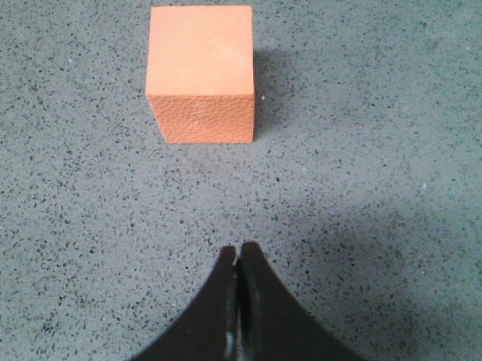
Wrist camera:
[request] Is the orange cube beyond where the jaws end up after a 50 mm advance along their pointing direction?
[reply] yes
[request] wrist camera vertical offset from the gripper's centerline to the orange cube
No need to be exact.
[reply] Shift 45 mm up to line up.
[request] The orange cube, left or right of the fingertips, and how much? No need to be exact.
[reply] Just about 25 mm to the left.
